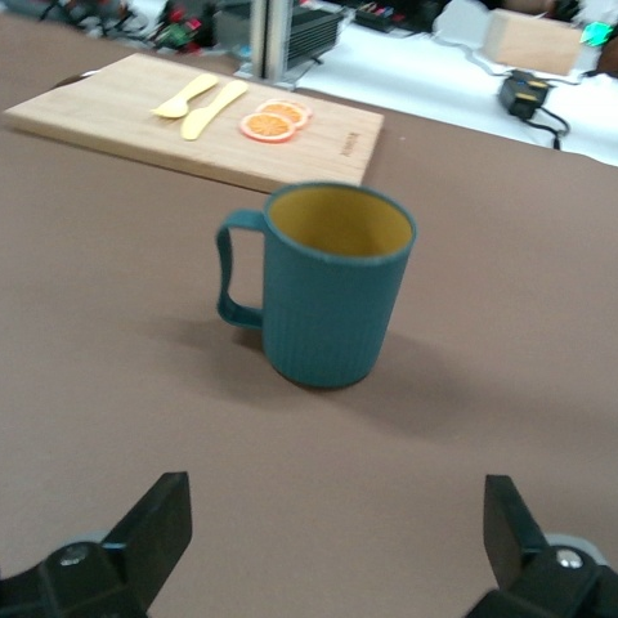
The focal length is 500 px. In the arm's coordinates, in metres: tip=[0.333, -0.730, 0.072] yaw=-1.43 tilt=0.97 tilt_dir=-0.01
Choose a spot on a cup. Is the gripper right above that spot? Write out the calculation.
Cup: pixel (332, 304)
Where the gripper would land: (309, 592)
Error right in the image ~ -0.005 m, ignoring height (the point only appears right of the landing spot because of the viewpoint)
Error up in the image ~ 0.114 m
Image right, in the arm's axes = (cos(yaw), sin(yaw)) = (cos(-1.43), sin(-1.43)) = (0.140, -0.990)
Image up, in the arm's axes = (-sin(yaw), cos(yaw)) = (0.990, 0.140)
Move = error right * image right + error up * image up = -0.005 * (0.140, -0.990) + 0.114 * (0.990, 0.140) = (0.112, 0.021) m
Target = tip + move = (0.333, -0.730) + (0.112, 0.021) = (0.445, -0.709) m
Distance to move = sqrt(0.112**2 + 0.021**2) = 0.114 m
Lined up (within 0.02 m)? 0.114 >= 0.02, so no
